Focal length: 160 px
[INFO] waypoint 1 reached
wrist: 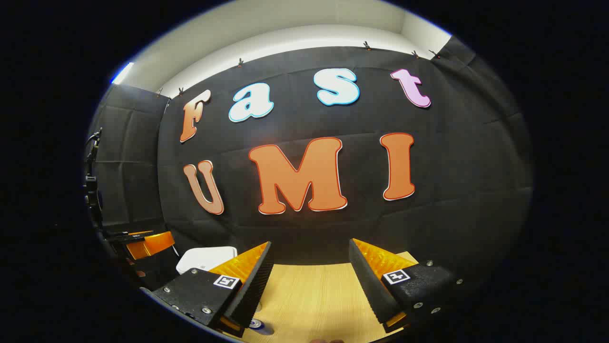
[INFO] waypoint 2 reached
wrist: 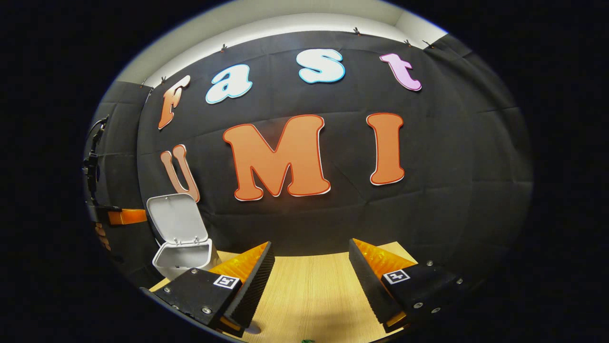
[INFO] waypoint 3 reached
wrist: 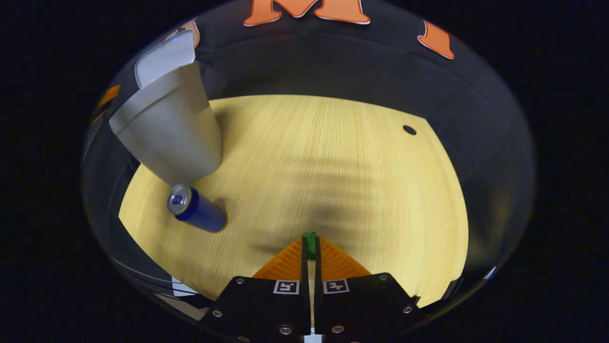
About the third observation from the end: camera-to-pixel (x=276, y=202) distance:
58.3 centimeters
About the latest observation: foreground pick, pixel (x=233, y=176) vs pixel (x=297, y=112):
pixel (x=233, y=176)
